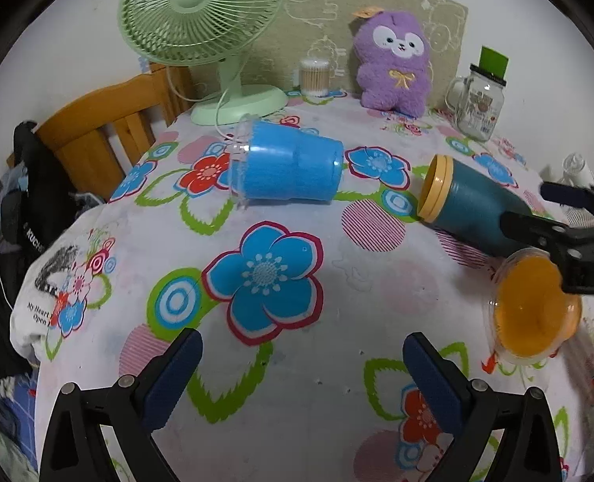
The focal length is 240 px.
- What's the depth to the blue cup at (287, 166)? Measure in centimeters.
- 16.7 cm
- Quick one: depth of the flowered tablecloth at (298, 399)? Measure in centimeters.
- 11.3 cm
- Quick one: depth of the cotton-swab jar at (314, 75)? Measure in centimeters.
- 37.2 cm
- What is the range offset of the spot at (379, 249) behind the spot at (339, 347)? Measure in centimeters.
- 4.4 cm
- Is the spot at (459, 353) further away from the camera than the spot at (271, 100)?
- Nope
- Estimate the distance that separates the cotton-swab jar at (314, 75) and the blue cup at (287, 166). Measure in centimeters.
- 33.0 cm
